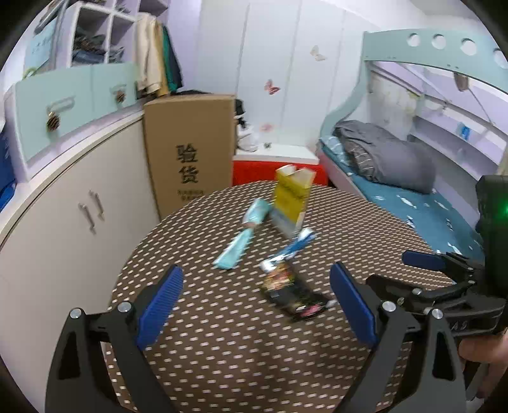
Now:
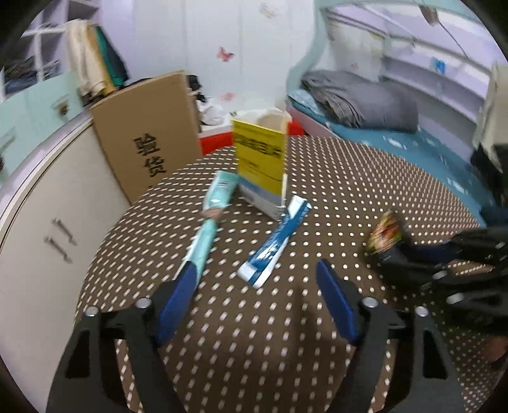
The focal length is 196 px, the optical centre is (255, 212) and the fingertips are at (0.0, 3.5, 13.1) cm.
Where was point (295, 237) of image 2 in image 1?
[300, 253]
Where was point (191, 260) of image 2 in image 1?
[232, 250]
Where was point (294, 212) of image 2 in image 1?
[303, 237]
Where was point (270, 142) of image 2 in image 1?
[297, 190]
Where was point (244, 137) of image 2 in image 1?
[284, 183]
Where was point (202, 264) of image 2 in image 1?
[239, 254]
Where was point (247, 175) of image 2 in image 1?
[279, 207]
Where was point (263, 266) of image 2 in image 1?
[277, 264]
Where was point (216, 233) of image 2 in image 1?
[250, 238]
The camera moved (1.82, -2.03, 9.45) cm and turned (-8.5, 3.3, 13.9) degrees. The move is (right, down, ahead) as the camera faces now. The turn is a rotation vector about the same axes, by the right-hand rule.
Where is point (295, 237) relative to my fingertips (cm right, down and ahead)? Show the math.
Same point in image 1: (300, 253)
Lens distortion: small
Without the rotation = (300, 253) rotated by (8.5, -3.3, -13.9) degrees = (293, 213)
Disparity in y = 213 − 237 = -24 px
Pixels from centre = 213 − 212 = 1 px
Depth = (focal length × move down − pixels from centre × move ahead) / disparity = (196 × (-2.03) − 1 × 9.45) / (-24) = (-397.88 − 9.45) / (-24) = -407.33 / (-24) = 17.0 cm
Right of the camera = (x − centre x) × depth / focal length = (295 − 255) × 17.0 / 196 = 3.5 cm
Down from the camera = (y − centre y) × depth / focal length = (237 − 212) × 17.0 / 196 = 2.2 cm
Offset = (right, down, depth) − fingertips = (3.5, 2.2, 17.0) − (0.0, 3.5, 13.1) = (3.5, -1.3, 3.9) cm
Would the fingertips close on that exact spot? no
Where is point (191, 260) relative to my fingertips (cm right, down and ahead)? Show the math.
Same point in image 1: (232, 250)
Lens distortion: too large to triangulate
Depth by eye ≈ 15.5 cm
Right of the camera ≈ -5.4 cm
Down from the camera ≈ 4.1 cm
Offset = (right, down, depth) − fingertips = (-5.4, 4.1, 15.5) − (0.0, 3.5, 13.1) = (-5.4, 0.6, 2.4) cm
Would the fingertips close on that exact spot? no
